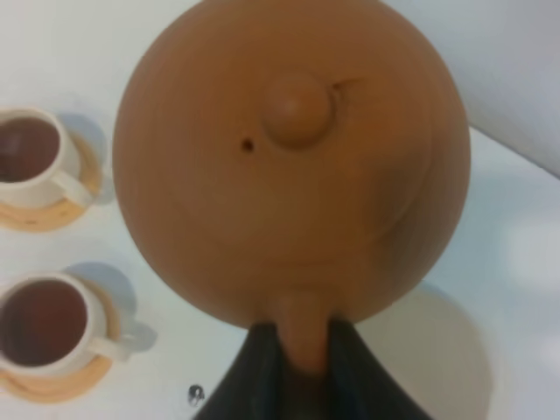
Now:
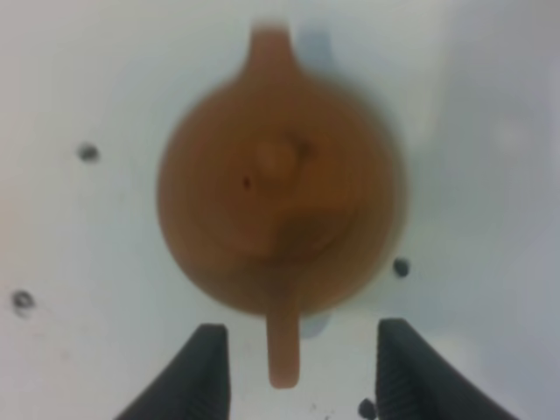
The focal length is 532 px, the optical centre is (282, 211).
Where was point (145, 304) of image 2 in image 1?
out of view
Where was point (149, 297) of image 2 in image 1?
out of view
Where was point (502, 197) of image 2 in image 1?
out of view
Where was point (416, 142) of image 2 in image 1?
[491, 375]
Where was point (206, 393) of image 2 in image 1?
on the gripper
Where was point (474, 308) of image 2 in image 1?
out of view
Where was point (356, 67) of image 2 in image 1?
[463, 313]
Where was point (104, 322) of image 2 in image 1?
out of view
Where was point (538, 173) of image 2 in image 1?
out of view
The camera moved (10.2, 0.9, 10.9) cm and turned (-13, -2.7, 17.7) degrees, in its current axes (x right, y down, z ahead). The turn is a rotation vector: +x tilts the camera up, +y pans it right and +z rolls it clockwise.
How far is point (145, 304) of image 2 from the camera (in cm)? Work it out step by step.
In image 1: out of view, so can't triangulate
Depth by eye ≈ 22.4 cm
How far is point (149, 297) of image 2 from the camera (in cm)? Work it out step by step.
In image 1: out of view, so can't triangulate
Depth by eye ≈ 22.4 cm
